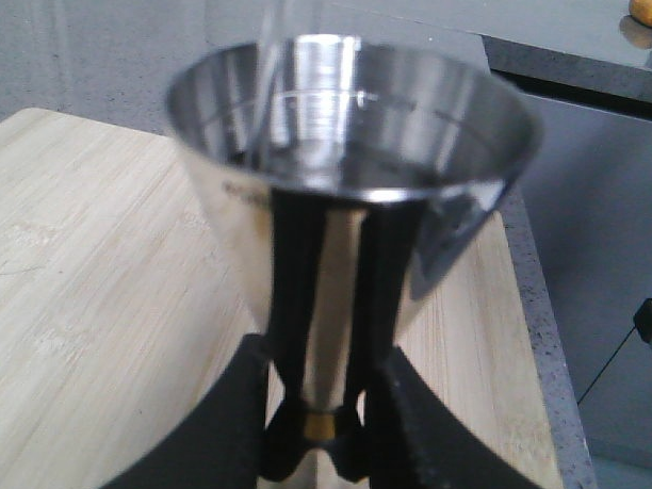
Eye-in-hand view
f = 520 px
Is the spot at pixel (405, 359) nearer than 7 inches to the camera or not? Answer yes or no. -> Yes
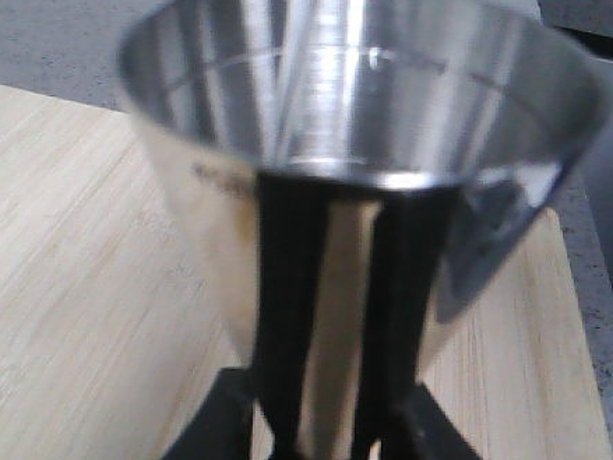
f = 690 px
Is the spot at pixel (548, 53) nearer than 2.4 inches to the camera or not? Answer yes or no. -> No
